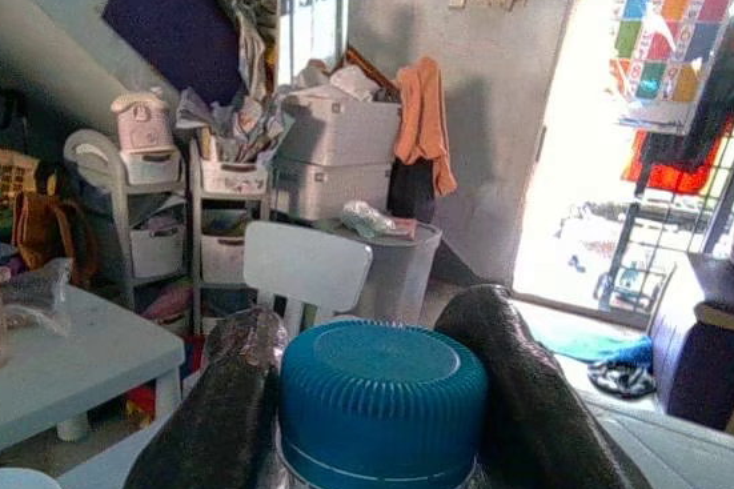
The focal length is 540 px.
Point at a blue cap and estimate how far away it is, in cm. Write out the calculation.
Position in the image: (381, 400)
Edge pixels: (281, 402), (480, 428)
Size in the image = sqrt((480 - 281)^2 + (428 - 402)^2) = 201 px
Physical size ≈ 2.7 cm
Depth = focal length * physical size / size in the image = 540 * 2.7 / 201 = 7.3 cm
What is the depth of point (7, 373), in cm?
91.7
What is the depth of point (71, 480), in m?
0.337
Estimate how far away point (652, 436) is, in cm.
47.7
